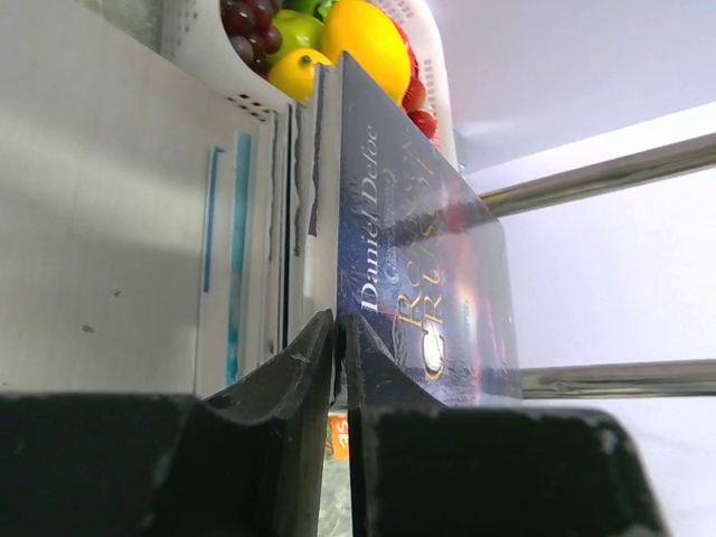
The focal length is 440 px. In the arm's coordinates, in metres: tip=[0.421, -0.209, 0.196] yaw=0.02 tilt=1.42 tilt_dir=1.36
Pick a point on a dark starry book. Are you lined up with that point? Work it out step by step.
Dark starry book: pixel (414, 241)
Spot straight below the gripper: (337, 323)
Offset right in the image ≈ 0.053 m
Offset up in the image ≈ 0.054 m
Image right, in the arm's axes = (cos(yaw), sin(yaw)) = (cos(0.02), sin(0.02)) = (1.000, 0.020)
Image up, in the arm's axes = (-sin(yaw), cos(yaw)) = (-0.020, 1.000)
Move = offset right × image right + offset up × image up = 0.053 × (1.000, 0.020) + 0.054 × (-0.020, 1.000) = (0.052, 0.055) m
New position = tip + move = (0.421, -0.209) + (0.052, 0.055) = (0.473, -0.154) m
Distance to move = √(0.052² + 0.055²) = 0.076 m
Lined up (within 0.02 m)? 0.076 ≥ 0.02, so no
